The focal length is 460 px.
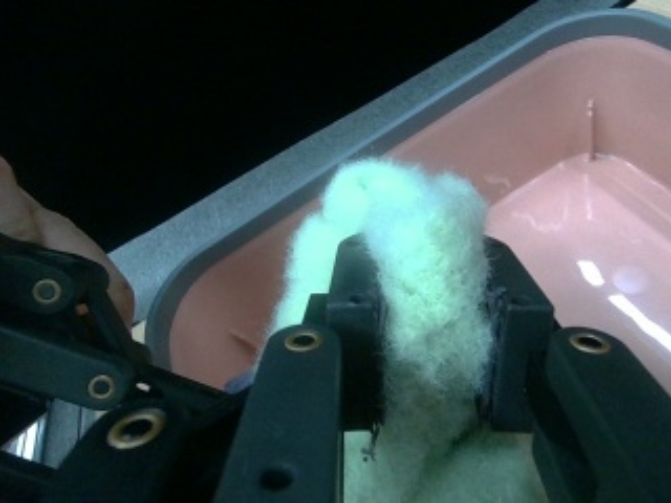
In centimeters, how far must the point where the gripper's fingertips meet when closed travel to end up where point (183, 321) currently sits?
15.1

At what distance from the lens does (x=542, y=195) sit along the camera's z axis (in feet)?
0.847

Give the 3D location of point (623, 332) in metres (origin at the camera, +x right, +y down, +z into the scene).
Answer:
(0.134, 0.038, 0.200)

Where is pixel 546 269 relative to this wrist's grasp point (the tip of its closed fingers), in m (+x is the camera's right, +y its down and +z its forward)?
(0.094, 0.003, 0.122)

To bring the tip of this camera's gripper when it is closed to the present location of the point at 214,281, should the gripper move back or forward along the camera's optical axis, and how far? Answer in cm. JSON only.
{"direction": "forward", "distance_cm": 12.5}

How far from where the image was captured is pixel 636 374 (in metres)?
0.059

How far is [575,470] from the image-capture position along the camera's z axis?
59 mm

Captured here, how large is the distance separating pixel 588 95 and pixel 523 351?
209mm

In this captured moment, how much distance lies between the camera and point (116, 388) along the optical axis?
3.97 inches

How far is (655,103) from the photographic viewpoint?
20.2cm

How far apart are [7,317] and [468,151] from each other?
20.6 cm

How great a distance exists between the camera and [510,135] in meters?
0.239

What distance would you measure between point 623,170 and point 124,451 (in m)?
0.275

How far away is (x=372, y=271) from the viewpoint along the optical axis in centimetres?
8.5

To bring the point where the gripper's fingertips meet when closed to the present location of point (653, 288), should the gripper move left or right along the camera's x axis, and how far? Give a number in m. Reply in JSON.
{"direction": "right", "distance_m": 0.133}

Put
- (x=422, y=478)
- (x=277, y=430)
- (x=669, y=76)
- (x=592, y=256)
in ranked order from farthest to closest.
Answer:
(x=592, y=256), (x=669, y=76), (x=422, y=478), (x=277, y=430)

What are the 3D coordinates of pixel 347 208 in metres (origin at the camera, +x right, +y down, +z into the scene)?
(0.003, -0.009, 0.095)

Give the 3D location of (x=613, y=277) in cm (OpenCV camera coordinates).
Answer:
(13.9, 1.3, 21.6)

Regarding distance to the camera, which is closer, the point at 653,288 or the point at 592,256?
the point at 653,288

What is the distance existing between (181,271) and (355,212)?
6.10 inches

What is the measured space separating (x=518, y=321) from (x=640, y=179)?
0.720ft

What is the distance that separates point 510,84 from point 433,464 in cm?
19.6

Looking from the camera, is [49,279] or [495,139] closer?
[49,279]

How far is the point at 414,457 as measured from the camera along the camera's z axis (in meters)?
0.081

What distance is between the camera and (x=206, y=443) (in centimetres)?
6.2

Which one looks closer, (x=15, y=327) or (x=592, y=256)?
(x=15, y=327)

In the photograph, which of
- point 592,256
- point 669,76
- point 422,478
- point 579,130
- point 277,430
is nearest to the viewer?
point 277,430
